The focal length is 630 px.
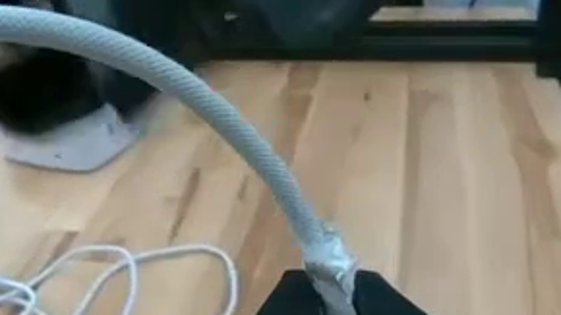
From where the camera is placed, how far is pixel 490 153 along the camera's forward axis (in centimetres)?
50.6

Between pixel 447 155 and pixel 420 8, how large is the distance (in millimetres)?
324

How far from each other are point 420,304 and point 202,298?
133 mm

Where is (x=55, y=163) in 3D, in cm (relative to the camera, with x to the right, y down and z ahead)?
(-19.0, 0.5, 52.6)

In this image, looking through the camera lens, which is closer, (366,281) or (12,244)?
(366,281)

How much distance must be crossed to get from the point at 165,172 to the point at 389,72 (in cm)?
27.1

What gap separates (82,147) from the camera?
51.9cm

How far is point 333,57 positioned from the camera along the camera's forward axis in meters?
0.698

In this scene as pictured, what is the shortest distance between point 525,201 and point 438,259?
0.092 m

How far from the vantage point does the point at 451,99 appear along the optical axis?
596 millimetres

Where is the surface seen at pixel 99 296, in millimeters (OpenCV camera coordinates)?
(-115, 89, 392)

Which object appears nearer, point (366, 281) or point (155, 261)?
point (366, 281)

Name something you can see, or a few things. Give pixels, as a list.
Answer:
- braided white cable [231,116]

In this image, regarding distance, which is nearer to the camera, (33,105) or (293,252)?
(33,105)

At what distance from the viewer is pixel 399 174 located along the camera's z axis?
0.487m

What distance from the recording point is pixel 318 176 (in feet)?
1.625

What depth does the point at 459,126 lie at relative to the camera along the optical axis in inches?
21.61

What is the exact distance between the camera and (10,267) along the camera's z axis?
16.69 inches
